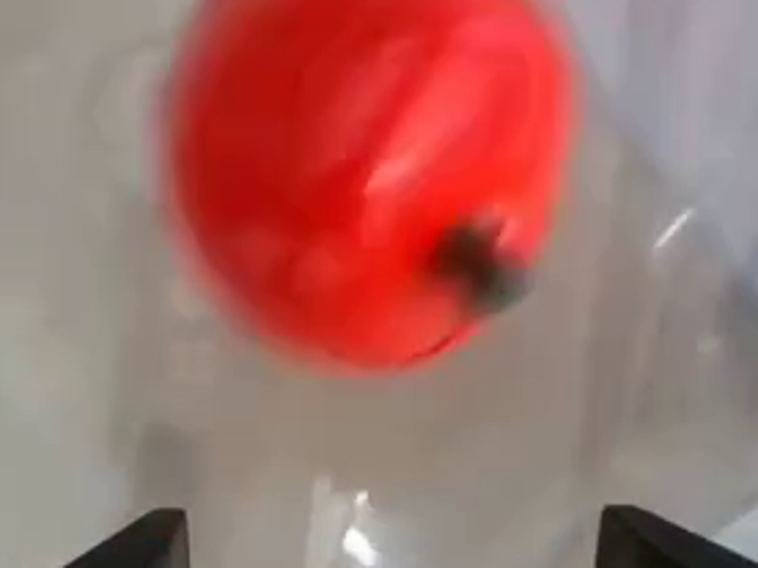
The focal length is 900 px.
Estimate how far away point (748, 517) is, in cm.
16.6
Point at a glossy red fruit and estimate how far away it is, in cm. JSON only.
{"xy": [372, 91], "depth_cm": 10.0}
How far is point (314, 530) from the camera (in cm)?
17.1
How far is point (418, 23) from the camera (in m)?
0.101
